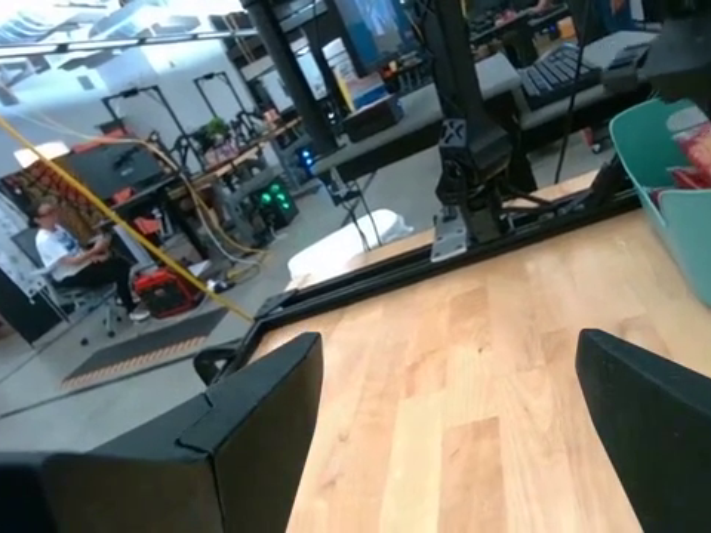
Estimate the camera's range to the surface at (519,216). [cm] Digits only.
63.8
If I'm looking through this camera, how far away is the surface at (236,83), in cm? Digits only.
536.0
How far back from the lens is the surface at (691,347), in cm? Digits only.
33.5
From where this photo was taken, how far away is the surface at (259,344), in cm? Digits only.
70.9
Estimate how far from the lens the surface at (467,317) is. [cm] Digits only.
52.0
How far off is the surface at (73,110) from whoever took this picture, in cm? Digits only.
500.5
depth of the surface at (141,150)
[cm] Digits only.
445.1
